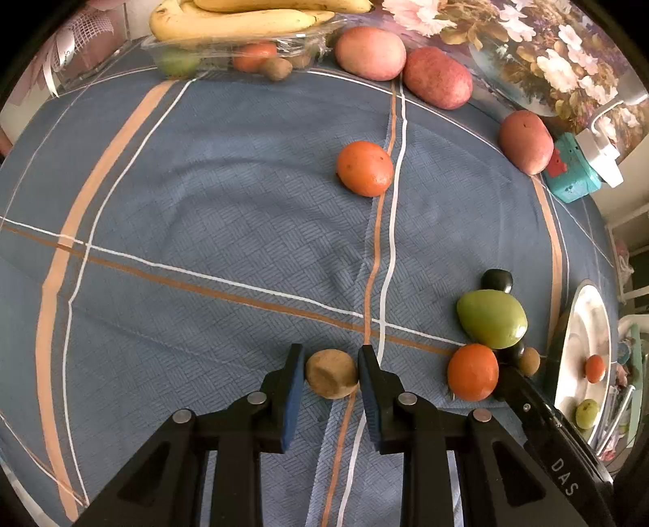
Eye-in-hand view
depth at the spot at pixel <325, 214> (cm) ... 14.7
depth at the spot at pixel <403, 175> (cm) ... 16.7
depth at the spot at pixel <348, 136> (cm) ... 16.3
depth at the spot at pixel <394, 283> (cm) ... 14.7
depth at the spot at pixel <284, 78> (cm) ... 16.7
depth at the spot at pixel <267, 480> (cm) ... 10.7
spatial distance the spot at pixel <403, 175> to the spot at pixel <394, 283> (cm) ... 8.4
